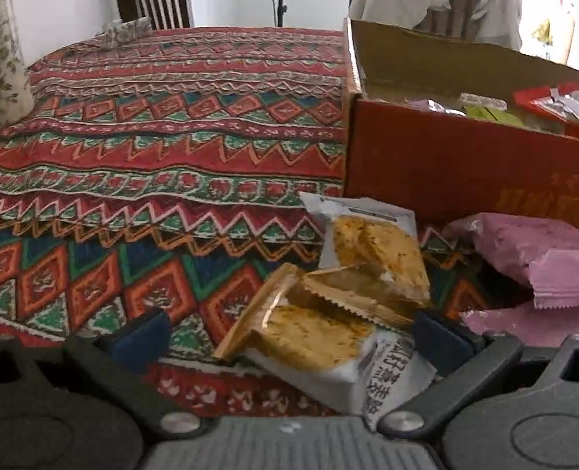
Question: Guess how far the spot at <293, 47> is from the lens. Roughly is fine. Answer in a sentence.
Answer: The distance between the lens and the spot at <293, 47> is 48 cm.

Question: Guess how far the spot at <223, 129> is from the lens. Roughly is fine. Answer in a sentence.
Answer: The distance between the lens and the spot at <223, 129> is 28 cm.

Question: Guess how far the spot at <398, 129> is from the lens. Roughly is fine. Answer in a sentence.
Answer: The distance between the lens and the spot at <398, 129> is 18 cm.

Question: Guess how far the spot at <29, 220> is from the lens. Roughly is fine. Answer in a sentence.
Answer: The distance between the lens and the spot at <29, 220> is 21 cm.

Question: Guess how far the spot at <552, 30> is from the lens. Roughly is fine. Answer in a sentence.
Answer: The distance between the lens and the spot at <552, 30> is 276 cm.

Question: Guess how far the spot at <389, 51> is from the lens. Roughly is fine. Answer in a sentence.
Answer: The distance between the lens and the spot at <389, 51> is 35 cm.

